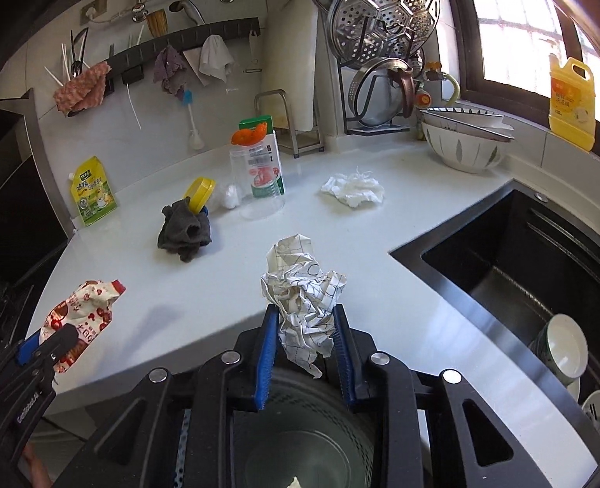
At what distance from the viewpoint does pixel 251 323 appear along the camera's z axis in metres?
0.192

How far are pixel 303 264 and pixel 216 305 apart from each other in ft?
0.387

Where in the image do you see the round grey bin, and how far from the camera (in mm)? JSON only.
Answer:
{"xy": [303, 440], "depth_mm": 111}

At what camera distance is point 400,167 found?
0.425 meters

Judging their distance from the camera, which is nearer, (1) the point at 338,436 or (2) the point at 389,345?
(1) the point at 338,436

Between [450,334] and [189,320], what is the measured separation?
22.1cm

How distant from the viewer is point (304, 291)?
117mm

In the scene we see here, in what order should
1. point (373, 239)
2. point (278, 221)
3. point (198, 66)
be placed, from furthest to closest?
point (198, 66) → point (278, 221) → point (373, 239)

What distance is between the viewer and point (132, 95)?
43.6 cm

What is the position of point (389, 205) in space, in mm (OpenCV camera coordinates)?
(121, -54, 308)

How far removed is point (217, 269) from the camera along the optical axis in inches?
9.76

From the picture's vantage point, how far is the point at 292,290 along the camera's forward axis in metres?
0.119

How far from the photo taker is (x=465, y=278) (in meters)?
0.321

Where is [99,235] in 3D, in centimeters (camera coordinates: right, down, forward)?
(-46.7, -2.9, 41.4)

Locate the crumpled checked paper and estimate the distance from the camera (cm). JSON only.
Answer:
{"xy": [301, 292], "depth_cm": 11.6}

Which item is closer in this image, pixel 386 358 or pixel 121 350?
pixel 386 358

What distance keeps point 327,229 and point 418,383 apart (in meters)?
0.225

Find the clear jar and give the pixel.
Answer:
(260,183)

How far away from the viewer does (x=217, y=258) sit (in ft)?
0.864

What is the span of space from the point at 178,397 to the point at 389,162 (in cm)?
50.0
